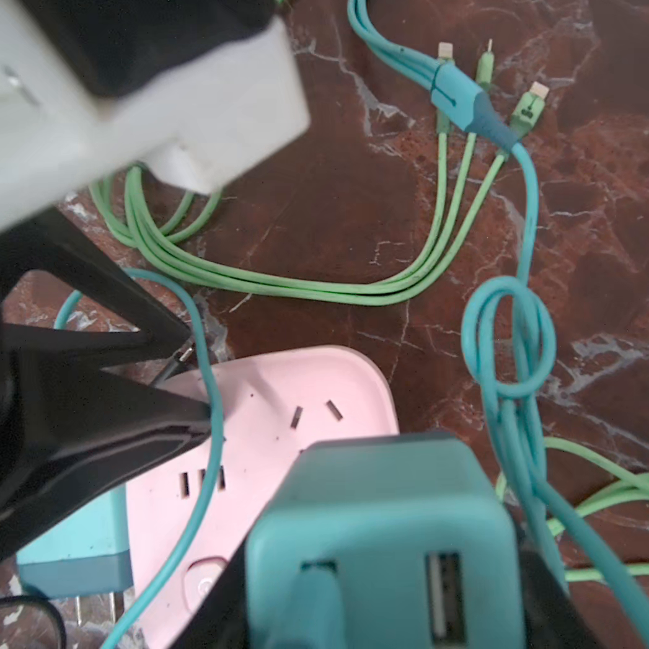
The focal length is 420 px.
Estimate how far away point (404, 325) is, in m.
0.183
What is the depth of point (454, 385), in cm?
18.0
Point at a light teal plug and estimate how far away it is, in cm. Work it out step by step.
Pixel: (385, 513)
Opposite edges: (247, 540), (516, 540)
Span in pixels = 516 - 247 = 269 px
Physical span: about 4.0 cm
Depth = focal length * physical span / span in pixels = 420 * 4.0 / 269 = 6.2 cm
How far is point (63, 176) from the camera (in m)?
0.060
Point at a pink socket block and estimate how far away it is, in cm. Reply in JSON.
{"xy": [298, 397], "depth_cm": 15.0}
